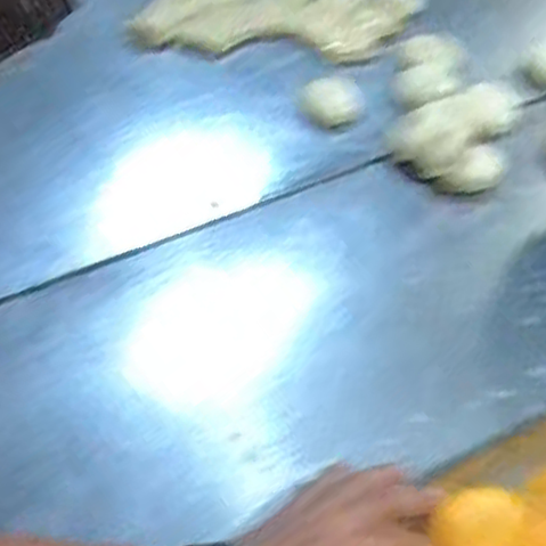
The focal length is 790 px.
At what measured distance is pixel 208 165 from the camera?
0.815 metres

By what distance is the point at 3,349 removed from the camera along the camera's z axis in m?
0.684

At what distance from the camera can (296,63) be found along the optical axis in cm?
89.8

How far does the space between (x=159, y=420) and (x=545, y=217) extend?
0.404 meters

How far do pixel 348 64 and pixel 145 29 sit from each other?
0.232 meters

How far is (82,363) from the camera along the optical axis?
2.219ft

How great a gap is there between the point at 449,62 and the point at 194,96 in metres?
0.287

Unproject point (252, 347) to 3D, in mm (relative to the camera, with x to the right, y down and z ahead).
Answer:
(-17, 62, 663)

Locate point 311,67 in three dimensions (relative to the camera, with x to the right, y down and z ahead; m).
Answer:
(0.043, -0.228, 0.893)

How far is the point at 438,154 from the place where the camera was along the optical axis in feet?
2.537

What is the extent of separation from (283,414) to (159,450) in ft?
0.332

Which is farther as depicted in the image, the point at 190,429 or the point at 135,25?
the point at 135,25

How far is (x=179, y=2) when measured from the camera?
947 millimetres

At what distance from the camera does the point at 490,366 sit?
64.5cm

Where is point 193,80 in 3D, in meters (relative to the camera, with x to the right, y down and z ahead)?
(-0.088, -0.212, 0.885)

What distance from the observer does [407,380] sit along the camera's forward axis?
63.8 cm

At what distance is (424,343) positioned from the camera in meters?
0.661

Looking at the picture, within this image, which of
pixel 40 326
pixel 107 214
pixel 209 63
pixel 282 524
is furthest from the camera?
pixel 209 63

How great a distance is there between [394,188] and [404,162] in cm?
2.8

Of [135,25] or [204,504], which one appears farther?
[135,25]

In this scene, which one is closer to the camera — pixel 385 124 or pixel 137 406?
pixel 137 406

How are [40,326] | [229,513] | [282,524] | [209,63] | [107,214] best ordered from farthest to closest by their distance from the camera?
1. [209,63]
2. [107,214]
3. [40,326]
4. [229,513]
5. [282,524]

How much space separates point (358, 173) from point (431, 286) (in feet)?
0.528
